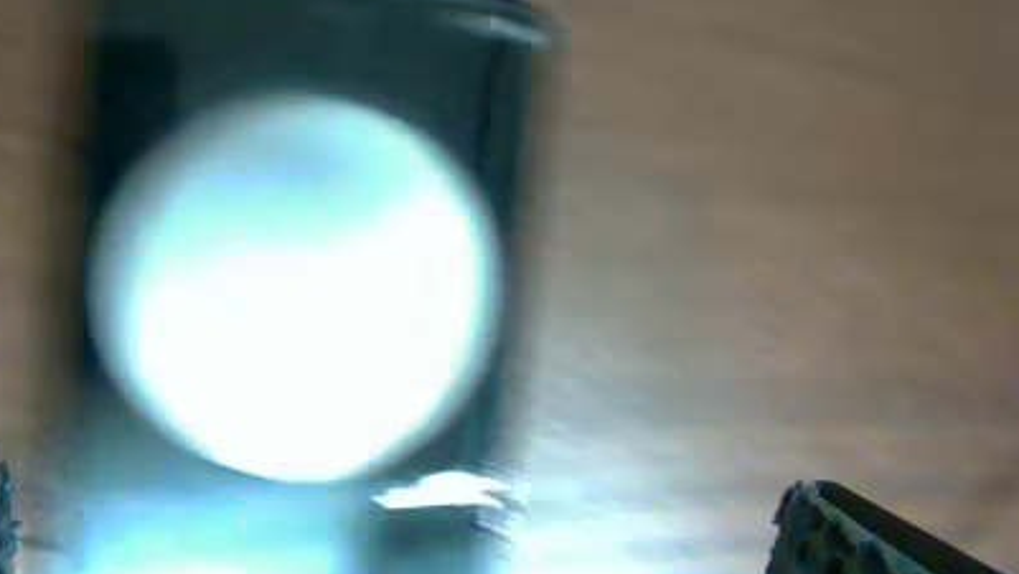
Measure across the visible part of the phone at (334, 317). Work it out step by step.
Actual size ≈ 6.7 cm
Edges: (78, 299), (514, 331)
Size in pixels = √((514 - 78)² + (331 - 299)²) = 437 px
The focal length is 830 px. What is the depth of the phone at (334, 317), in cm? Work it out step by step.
Depth = focal length × actual size / size in pixels = 830 × 6.7 / 437 = 12.7 cm
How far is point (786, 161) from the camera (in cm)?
16.4
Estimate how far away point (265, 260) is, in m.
0.116
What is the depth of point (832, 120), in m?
0.167
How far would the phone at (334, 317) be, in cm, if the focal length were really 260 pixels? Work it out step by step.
Depth = focal length × actual size / size in pixels = 260 × 6.7 / 437 = 4.0 cm
